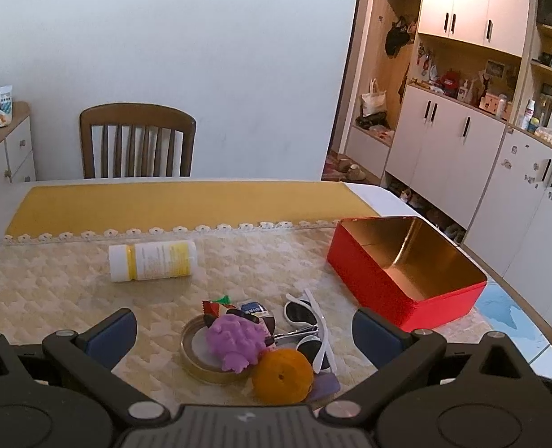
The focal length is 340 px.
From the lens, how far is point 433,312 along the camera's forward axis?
1.225 feet

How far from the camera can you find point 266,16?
3.712 feet

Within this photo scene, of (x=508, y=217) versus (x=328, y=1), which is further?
(x=508, y=217)

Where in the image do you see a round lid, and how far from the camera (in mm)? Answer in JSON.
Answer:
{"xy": [199, 350], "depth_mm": 296}

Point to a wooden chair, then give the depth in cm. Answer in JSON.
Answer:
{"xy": [137, 141], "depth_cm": 117.4}

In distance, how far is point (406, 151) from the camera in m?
2.598

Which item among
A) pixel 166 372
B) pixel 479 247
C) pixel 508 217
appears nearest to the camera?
pixel 166 372

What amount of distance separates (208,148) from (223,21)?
20.82 inches

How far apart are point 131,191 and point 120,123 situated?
26.17 inches

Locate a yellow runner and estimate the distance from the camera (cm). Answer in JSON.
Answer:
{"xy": [186, 206], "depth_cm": 55.9}

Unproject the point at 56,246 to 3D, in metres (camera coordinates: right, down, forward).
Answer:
(-0.309, 0.030, 0.401)

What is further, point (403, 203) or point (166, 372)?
point (403, 203)

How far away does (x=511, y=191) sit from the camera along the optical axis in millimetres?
1736

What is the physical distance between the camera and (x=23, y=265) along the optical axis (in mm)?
351

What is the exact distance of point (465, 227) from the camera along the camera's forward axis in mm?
2109

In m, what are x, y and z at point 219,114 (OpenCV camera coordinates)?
(-0.218, -0.439, 1.279)

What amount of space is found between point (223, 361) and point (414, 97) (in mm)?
2712

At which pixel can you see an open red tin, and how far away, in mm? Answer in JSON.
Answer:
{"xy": [406, 269], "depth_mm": 548}

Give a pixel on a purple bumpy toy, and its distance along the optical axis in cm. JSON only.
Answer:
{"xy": [235, 342], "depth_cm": 26.6}

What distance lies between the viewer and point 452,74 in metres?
2.334

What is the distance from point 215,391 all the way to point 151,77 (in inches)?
45.06

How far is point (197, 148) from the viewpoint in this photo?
131.7 centimetres
